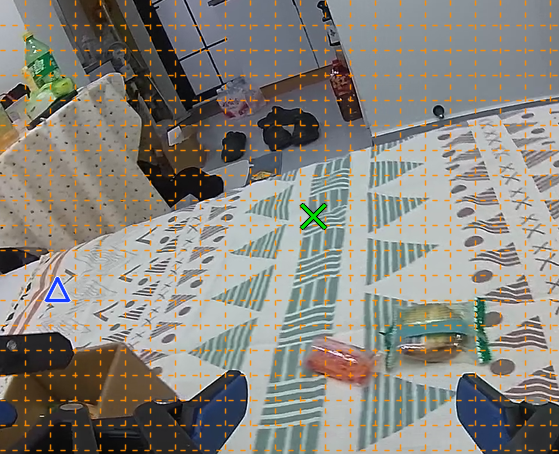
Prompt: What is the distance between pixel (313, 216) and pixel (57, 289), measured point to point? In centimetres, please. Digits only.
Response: 49.8

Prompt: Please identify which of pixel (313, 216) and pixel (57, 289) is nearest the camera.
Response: pixel (313, 216)

